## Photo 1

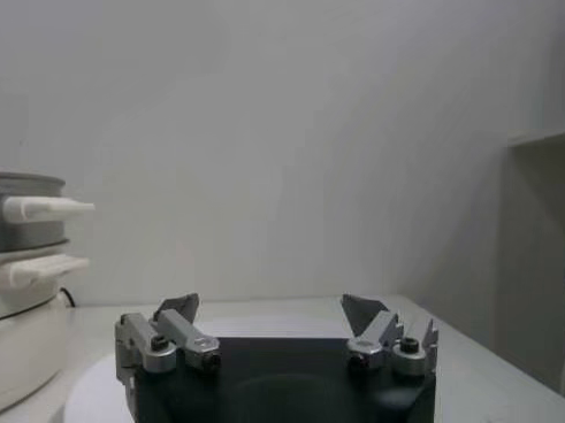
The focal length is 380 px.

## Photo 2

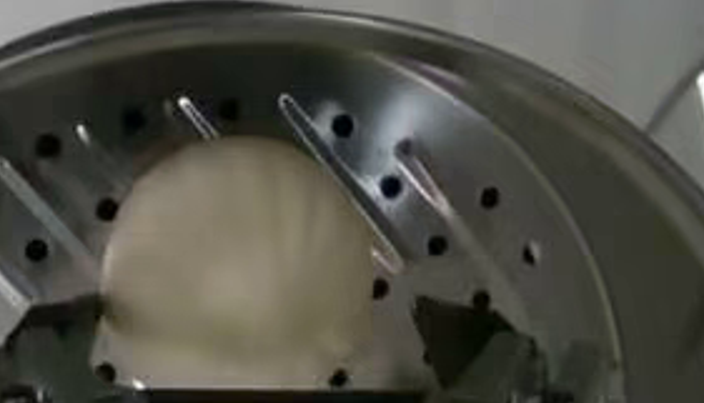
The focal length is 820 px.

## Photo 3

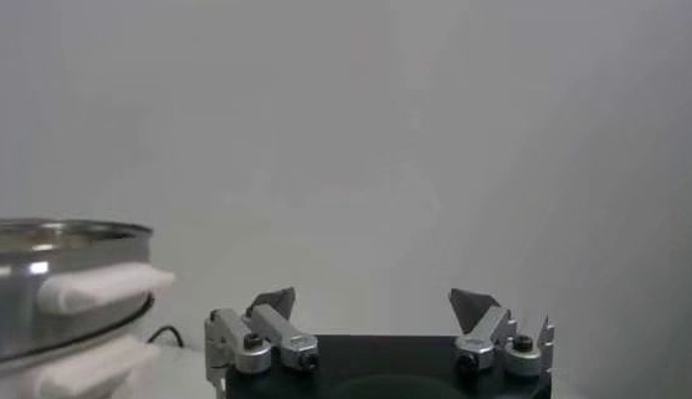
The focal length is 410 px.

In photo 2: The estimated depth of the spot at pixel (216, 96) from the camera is 26 cm.
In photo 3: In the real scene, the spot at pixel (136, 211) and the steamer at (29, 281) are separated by 46 cm, point to point.
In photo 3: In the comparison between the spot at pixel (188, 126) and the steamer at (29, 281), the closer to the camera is the steamer at (29, 281).
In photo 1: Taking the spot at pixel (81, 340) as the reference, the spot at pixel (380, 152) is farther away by 24 cm.
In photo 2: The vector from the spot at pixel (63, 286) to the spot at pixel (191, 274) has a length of 4 cm.
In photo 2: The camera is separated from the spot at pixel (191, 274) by 26 cm.
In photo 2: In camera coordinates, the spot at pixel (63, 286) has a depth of 25 cm.
